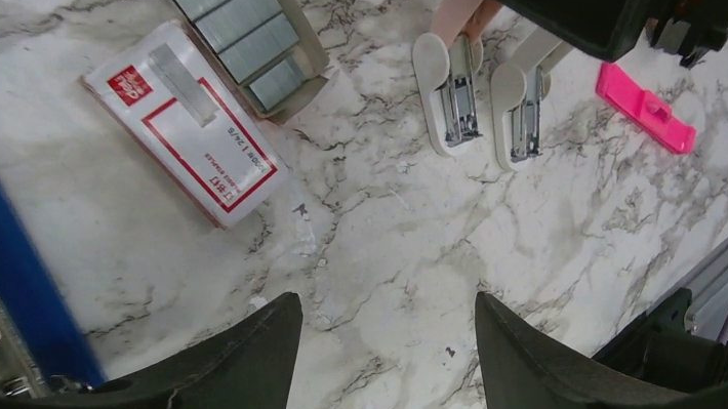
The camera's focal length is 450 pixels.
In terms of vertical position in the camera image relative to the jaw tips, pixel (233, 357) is further down.
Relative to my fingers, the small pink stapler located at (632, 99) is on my right.
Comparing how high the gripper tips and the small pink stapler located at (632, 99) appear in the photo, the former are lower.
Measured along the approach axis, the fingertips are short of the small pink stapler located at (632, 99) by 24.0 cm.
